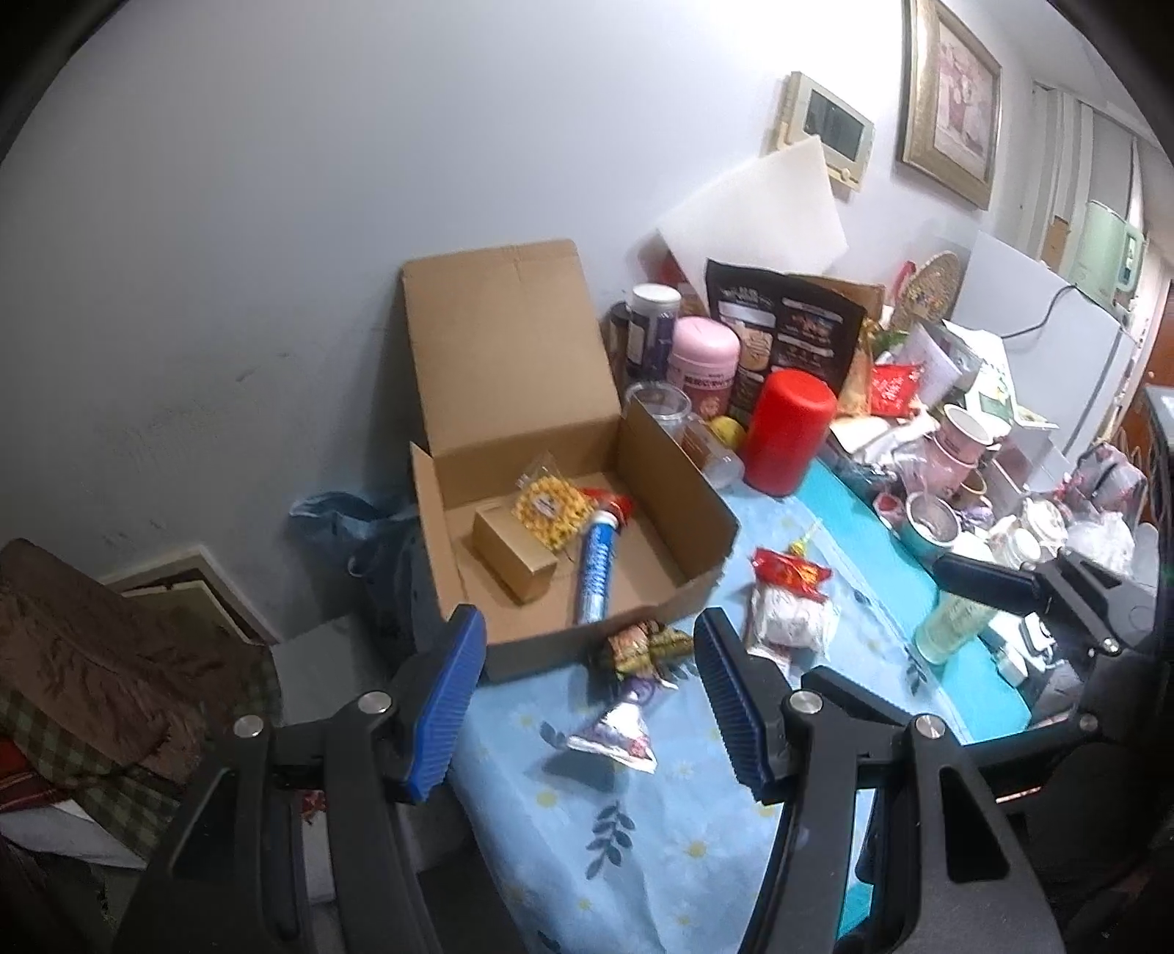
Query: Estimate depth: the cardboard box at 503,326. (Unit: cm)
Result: 49.9 cm
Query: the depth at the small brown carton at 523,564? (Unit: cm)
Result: 42.5 cm
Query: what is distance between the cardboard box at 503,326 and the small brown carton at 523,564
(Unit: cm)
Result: 27.8 cm
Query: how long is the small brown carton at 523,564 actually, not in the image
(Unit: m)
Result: 0.108 m
